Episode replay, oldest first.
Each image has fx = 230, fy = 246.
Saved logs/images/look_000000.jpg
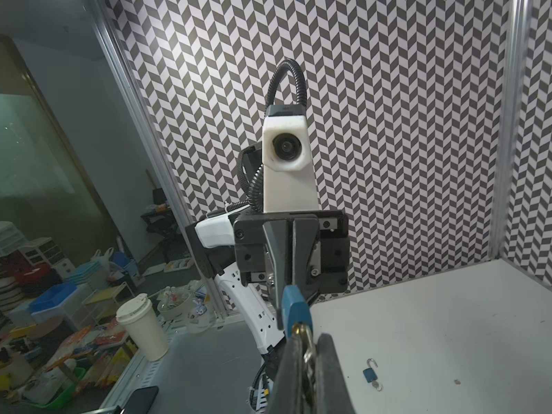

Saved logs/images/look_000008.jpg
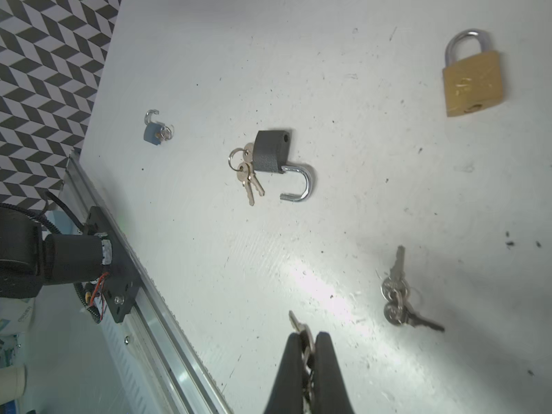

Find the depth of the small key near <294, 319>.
0.157 m.
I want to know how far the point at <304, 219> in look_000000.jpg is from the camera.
0.174 m.
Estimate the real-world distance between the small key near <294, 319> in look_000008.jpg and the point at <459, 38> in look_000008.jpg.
0.189 m.
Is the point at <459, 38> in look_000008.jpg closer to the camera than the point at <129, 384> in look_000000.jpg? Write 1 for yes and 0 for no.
1
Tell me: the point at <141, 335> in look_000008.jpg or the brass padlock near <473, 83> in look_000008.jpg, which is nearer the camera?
The brass padlock near <473, 83> in look_000008.jpg.
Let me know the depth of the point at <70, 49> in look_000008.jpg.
0.495 m.
